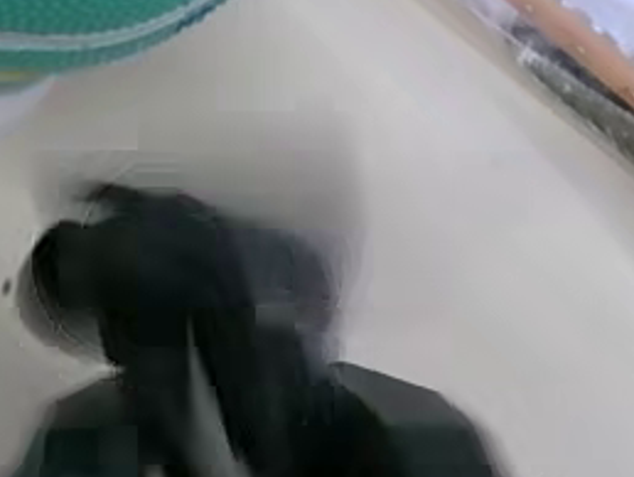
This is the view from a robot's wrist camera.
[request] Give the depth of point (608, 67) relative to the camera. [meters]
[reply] Point (608, 67) sits about 0.549 m away.
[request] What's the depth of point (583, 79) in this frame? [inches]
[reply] It's about 21.8 in away.
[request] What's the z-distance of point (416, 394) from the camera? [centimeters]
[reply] I'd estimate 8.6 cm.
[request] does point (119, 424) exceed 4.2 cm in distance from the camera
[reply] Yes.
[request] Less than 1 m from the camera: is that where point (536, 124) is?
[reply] Yes.
